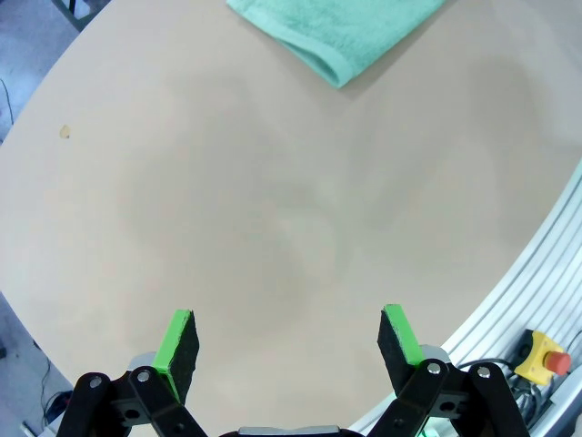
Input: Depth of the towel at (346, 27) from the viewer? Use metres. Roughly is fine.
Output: 0.31 metres.
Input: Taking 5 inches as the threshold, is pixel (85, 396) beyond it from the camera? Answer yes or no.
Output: No.
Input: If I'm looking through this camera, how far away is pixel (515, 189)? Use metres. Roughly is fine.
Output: 0.32 metres.
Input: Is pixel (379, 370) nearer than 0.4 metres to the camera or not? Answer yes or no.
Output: Yes.
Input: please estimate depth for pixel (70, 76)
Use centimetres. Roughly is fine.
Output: 32 centimetres.
